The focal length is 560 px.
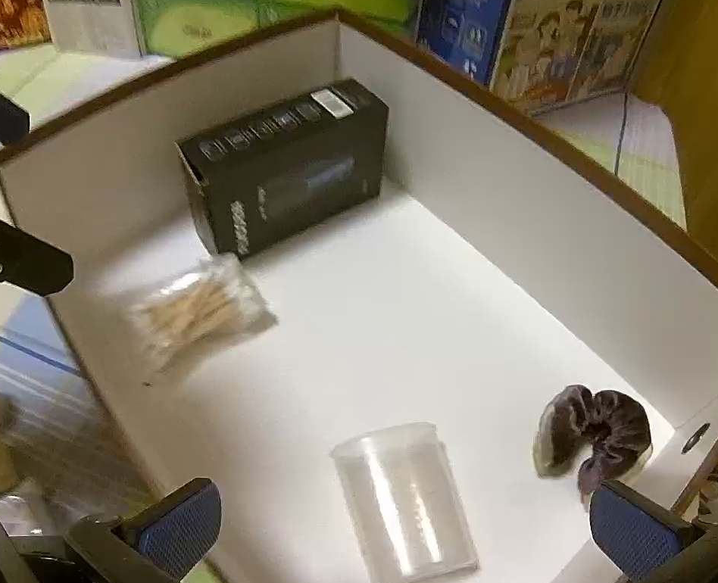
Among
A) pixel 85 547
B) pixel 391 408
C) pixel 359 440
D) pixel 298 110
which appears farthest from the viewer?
pixel 298 110

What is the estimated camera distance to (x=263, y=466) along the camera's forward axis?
0.28 m

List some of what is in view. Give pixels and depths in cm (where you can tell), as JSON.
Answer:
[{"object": "dark purple scrunchie", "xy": [594, 431], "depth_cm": 27.3}, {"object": "black carton", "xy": [287, 174], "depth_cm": 32.9}, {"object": "clear plastic cup", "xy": [404, 507]}]

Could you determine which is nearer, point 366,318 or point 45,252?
point 45,252

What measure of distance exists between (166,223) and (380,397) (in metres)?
0.19

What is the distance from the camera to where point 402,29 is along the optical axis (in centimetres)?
41.8

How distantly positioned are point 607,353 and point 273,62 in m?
0.28

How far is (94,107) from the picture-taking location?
11.18 inches

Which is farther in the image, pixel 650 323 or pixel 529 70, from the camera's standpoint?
pixel 529 70

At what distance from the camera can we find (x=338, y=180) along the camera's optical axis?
359 millimetres

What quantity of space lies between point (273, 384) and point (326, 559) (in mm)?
101

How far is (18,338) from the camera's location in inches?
12.69

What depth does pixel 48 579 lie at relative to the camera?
72mm

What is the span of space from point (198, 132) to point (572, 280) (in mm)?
249

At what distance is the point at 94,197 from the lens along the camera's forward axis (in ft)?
1.05

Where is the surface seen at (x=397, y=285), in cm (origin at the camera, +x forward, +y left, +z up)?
(35.5, -2.4, 0.4)

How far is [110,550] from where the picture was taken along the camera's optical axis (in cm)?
7.5

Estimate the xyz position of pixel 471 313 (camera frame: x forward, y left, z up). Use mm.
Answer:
(344, -69, -13)
